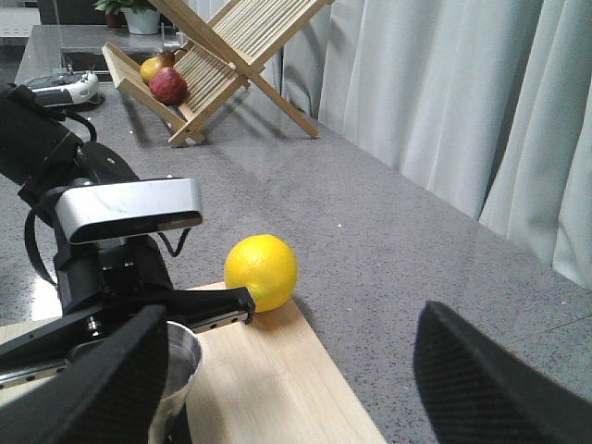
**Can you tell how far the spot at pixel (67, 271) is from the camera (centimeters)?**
Approximately 27.8 cm

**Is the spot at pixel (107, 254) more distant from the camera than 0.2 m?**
Yes

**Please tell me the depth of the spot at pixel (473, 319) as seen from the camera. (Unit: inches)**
Approximately 17.7 in

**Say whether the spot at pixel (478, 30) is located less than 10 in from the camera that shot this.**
No

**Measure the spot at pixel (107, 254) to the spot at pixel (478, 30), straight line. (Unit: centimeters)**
Approximately 52.9 cm

